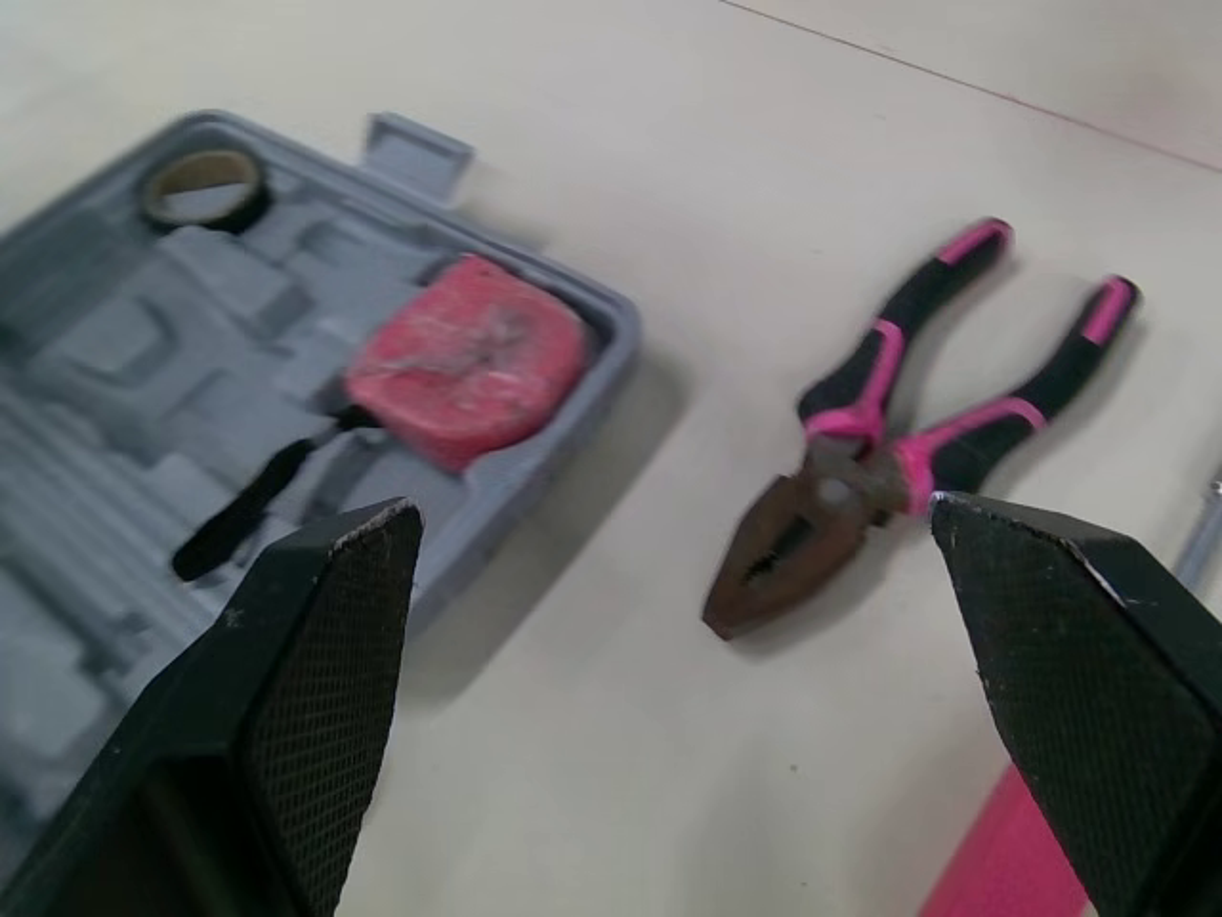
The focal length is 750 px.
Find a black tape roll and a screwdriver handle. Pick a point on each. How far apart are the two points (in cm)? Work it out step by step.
Black tape roll: pixel (201, 170), depth ≈ 26.5 cm
Screwdriver handle: pixel (842, 405), depth ≈ 18.5 cm
Gap across the image ≈ 22.4 cm
Depth gap = 26.5 − 18.5 = 8.0 cm
Total distance = √(gap across the image² + depth gap²) = √(22.4² + 8.0²) = 23.8 cm
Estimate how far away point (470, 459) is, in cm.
19.0
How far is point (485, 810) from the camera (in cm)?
15.8
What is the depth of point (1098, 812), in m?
0.068
